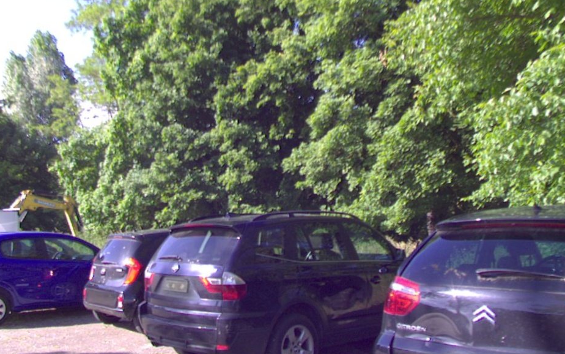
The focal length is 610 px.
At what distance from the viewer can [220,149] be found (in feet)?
84.3

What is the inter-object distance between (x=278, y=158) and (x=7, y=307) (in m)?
16.1

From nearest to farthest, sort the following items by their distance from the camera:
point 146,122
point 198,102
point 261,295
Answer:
point 261,295 < point 146,122 < point 198,102

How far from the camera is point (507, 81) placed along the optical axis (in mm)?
12974

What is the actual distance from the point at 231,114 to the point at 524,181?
14.6 metres

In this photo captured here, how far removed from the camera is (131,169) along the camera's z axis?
30025 millimetres

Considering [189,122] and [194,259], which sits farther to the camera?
[189,122]

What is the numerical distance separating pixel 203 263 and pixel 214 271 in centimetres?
16

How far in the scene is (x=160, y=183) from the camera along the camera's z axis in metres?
24.6

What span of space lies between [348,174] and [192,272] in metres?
14.7

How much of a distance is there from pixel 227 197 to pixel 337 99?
8287 mm

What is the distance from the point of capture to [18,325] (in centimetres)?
967

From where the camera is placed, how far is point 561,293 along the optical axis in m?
3.44

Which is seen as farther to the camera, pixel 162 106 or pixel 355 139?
pixel 162 106

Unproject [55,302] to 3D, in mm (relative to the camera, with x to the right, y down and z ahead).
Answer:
(-3736, 2009, 9669)

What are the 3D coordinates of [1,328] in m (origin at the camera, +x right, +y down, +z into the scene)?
(-4.46, 2.33, 9.21)

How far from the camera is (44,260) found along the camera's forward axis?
971 centimetres

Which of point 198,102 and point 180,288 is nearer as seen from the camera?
point 180,288

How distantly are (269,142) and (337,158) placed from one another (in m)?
6.80

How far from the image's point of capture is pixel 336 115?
20379 mm

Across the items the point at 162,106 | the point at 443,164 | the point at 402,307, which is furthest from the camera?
the point at 162,106

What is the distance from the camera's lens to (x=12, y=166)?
43013 millimetres

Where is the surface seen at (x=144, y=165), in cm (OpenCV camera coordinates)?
(-725, -58, 3140)
